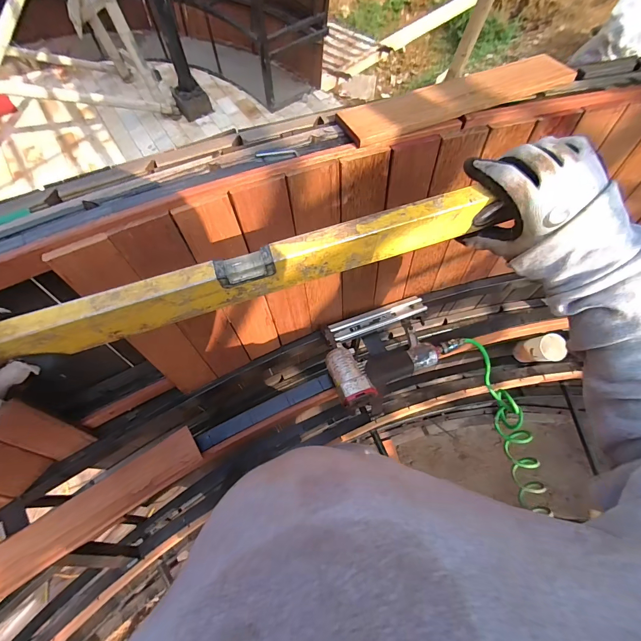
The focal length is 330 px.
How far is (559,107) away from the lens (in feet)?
1.429

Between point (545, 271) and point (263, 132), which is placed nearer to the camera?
point (545, 271)

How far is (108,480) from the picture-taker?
1.690ft

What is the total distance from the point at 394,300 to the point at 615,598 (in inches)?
20.89

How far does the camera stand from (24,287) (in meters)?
0.401

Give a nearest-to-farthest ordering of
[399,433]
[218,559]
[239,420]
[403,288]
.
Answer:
[218,559] → [239,420] → [403,288] → [399,433]

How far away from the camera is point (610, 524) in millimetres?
241

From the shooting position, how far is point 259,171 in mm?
386

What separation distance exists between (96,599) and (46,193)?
77.5cm

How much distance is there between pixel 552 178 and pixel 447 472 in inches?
49.65

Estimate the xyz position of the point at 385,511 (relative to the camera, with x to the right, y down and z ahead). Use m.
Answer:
(0.048, 0.141, 0.245)

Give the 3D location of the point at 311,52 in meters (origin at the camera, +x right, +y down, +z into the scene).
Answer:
(-0.062, -1.756, 2.168)

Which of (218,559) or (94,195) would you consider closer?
(218,559)

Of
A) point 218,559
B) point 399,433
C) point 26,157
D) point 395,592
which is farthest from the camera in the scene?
point 26,157

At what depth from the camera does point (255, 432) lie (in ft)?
1.904

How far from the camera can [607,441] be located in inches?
13.06

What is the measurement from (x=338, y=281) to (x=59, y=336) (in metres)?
0.386

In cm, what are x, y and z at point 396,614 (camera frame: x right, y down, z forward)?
(3.9, 14.9, 16.7)

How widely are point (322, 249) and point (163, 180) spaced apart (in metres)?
0.226

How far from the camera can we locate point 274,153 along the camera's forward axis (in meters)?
0.398

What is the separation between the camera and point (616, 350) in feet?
0.968

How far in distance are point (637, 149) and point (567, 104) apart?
19.0 cm

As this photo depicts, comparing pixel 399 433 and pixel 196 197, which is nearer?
pixel 196 197
